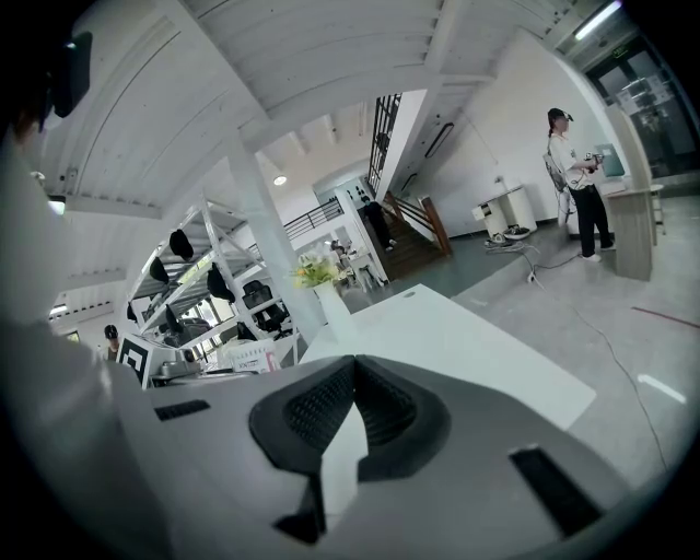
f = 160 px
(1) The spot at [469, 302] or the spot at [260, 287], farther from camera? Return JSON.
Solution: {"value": "spot at [260, 287]"}
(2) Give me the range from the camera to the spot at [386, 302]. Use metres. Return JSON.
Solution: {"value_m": 0.80}
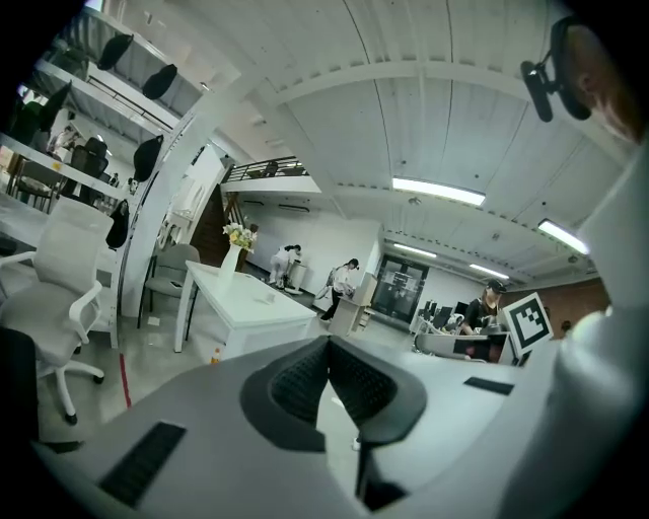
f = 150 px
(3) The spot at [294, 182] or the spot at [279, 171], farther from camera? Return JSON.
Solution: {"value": "spot at [279, 171]"}
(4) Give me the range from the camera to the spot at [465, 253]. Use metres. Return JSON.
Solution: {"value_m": 3.26}
